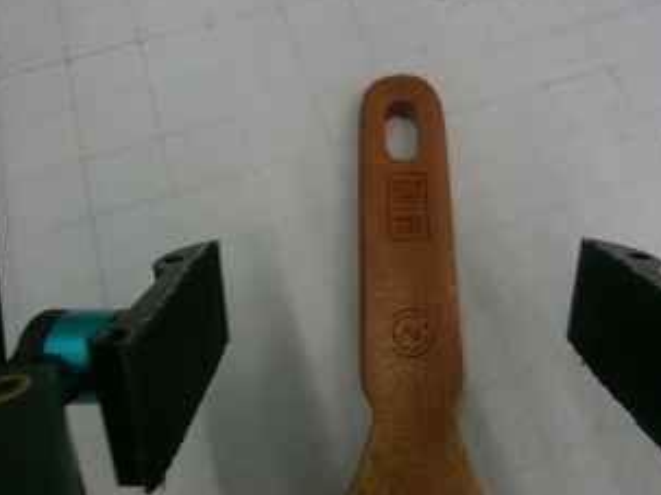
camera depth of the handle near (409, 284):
12cm.
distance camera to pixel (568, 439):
11cm.
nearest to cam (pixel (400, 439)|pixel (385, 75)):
Pixel (400, 439).
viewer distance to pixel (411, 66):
15cm.
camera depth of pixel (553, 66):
15cm.
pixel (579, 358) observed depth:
12cm.
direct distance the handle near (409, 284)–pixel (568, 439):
6cm.
